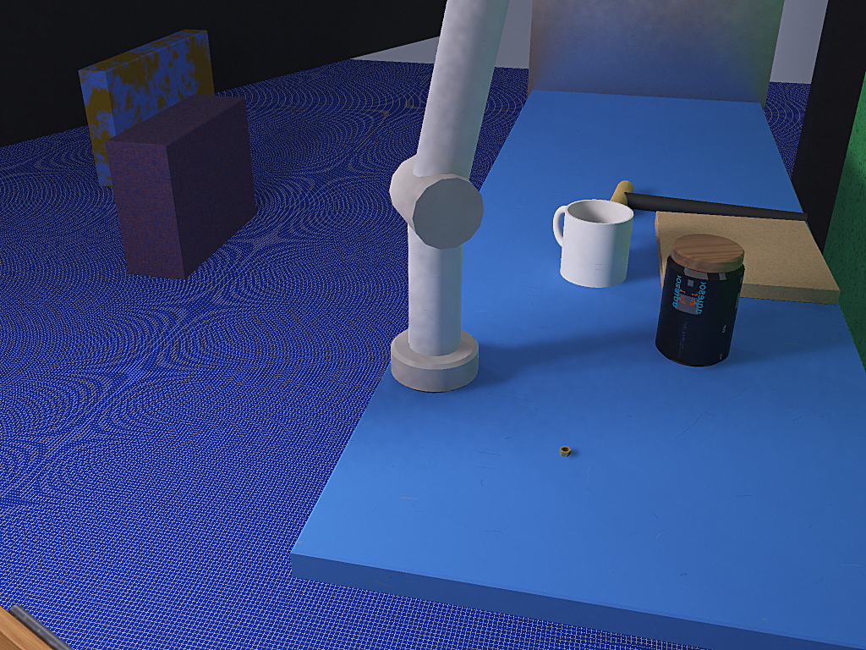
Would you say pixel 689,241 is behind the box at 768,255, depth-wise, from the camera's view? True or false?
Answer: false
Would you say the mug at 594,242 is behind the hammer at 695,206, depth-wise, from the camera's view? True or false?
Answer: false
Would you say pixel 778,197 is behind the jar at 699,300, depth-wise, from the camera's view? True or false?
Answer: true
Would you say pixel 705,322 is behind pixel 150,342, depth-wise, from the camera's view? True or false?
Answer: false
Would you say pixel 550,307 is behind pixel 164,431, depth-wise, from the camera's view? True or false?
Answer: false
